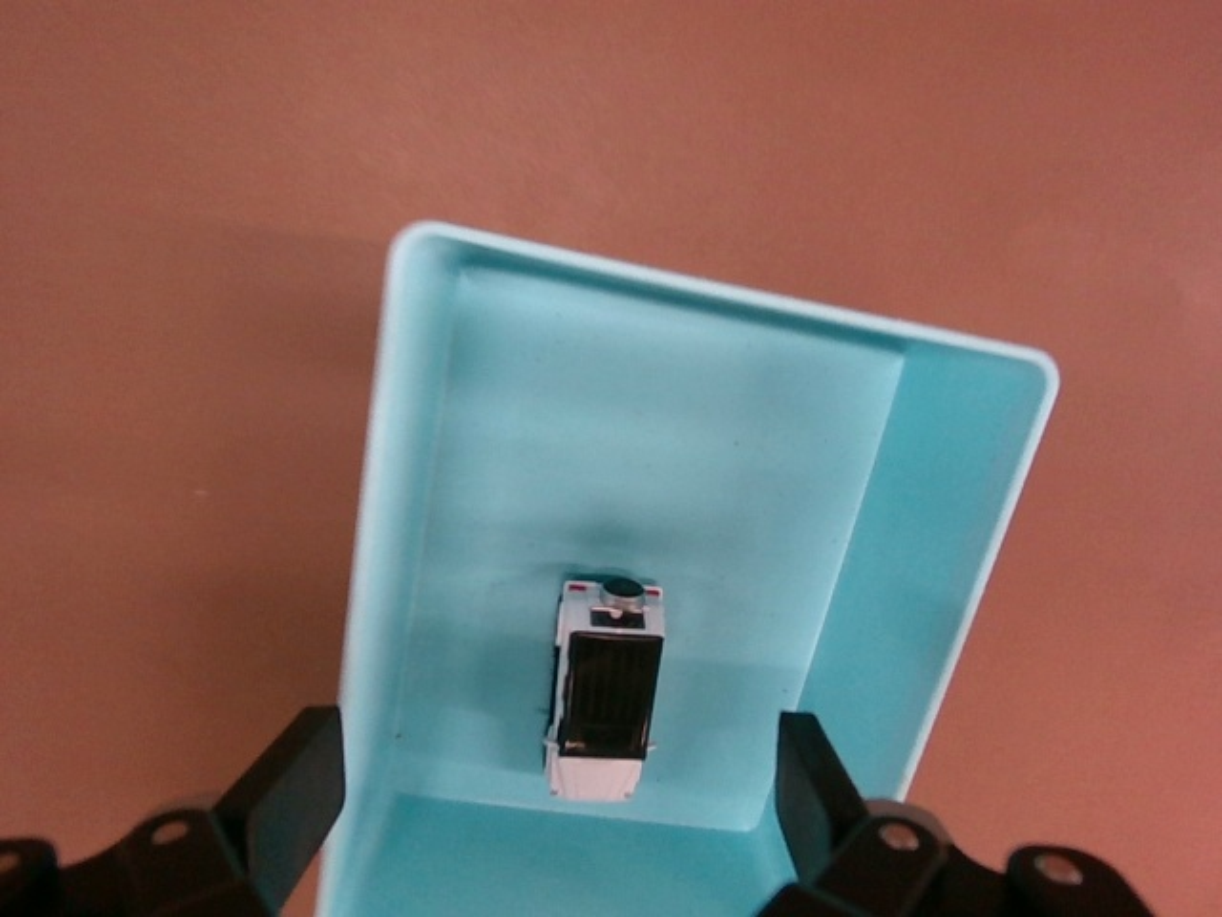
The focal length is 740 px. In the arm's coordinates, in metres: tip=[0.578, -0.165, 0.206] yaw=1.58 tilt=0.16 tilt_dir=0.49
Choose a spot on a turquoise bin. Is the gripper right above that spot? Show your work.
Turquoise bin: at (808, 467)
Going straight down, the gripper lands at: (556, 474)
Error right in the image ≈ 0.126 m
Error up in the image ≈ 0.000 m
Image right, in the arm's axes = (cos(yaw), sin(yaw)) = (cos(1.58), sin(1.58)) = (-0.009, 1.000)
Image up, in the arm's axes = (-sin(yaw), cos(yaw)) = (-1.000, -0.009)
Move = error right × image right + error up × image up = 0.126 × (-0.009, 1.000) + 0.000 × (-1.000, -0.009) = (-0.001, 0.126) m
New position = tip + move = (0.578, -0.165) + (-0.001, 0.126) = (0.577, -0.039) m
Distance to move = √((-0.001)² + 0.126²) = 0.126 m
Lined up (within 0.02 m)? 0.126 ≥ 0.02, so no
